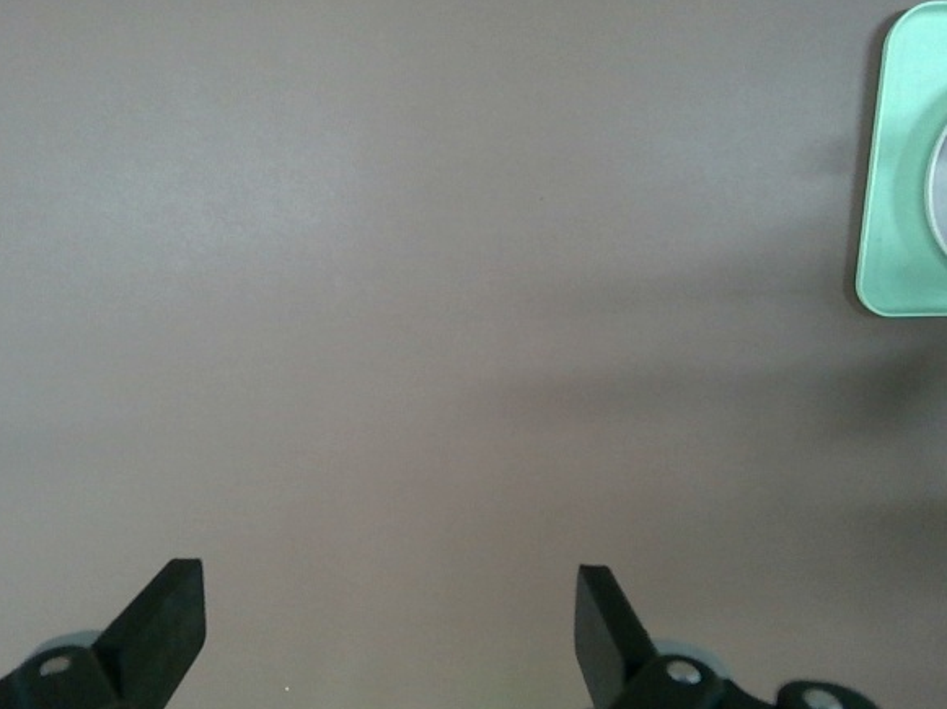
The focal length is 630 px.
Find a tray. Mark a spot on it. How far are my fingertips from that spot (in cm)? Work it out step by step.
Where the fingertips would meet: at (390, 601), depth: about 16.4 cm
Tray: at (902, 178), depth: about 56.2 cm
Ahead = object depth - fingertip depth = 56.2 - 16.4 = 39.8 cm
Right of the fingertips: about 43.4 cm
Down from the fingertips: about -22.8 cm
Distance = sqrt(ahead^2 + right^2 + down^2) = sqrt(39.8^2 + 43.4^2 + (-22.8)^2) = 63.1 cm
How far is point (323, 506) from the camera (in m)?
0.62
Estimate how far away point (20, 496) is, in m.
0.62
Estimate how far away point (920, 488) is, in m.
0.62
